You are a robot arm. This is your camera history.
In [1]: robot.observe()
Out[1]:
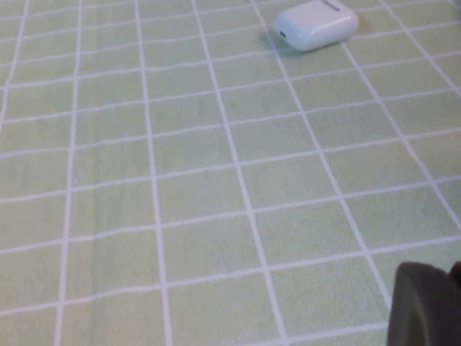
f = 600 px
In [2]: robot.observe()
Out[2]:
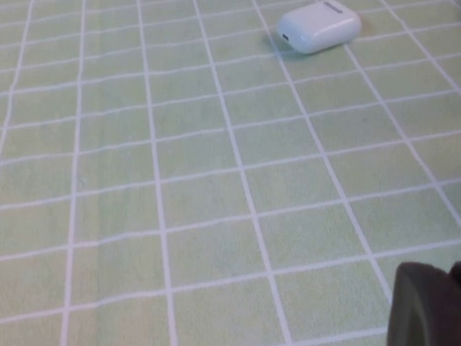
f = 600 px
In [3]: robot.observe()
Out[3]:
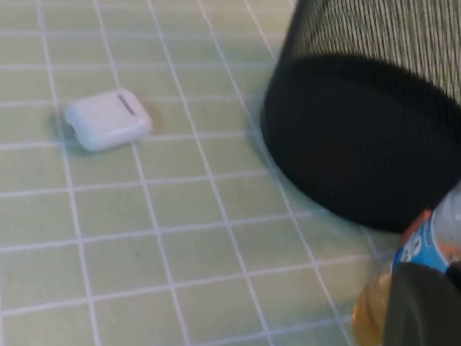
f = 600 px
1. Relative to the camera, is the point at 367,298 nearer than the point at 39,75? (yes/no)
Yes.
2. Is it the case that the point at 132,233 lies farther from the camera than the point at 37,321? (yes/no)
Yes.
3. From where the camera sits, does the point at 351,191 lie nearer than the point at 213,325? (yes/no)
No.
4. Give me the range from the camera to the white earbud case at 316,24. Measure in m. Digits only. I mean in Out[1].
0.423
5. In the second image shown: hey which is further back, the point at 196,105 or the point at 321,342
point at 196,105
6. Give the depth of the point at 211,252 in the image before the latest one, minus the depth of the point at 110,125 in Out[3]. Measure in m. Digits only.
-0.104
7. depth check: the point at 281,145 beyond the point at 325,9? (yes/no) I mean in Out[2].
No.
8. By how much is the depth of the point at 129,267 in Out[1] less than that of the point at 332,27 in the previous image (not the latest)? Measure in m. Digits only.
0.132
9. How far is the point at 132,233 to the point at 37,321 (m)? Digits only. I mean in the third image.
0.079
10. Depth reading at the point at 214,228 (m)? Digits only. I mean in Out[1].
0.308
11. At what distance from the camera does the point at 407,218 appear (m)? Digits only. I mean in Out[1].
0.303
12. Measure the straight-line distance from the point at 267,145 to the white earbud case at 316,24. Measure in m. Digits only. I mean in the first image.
0.116
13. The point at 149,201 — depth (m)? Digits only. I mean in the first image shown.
0.328
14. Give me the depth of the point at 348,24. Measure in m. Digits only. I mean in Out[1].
0.430
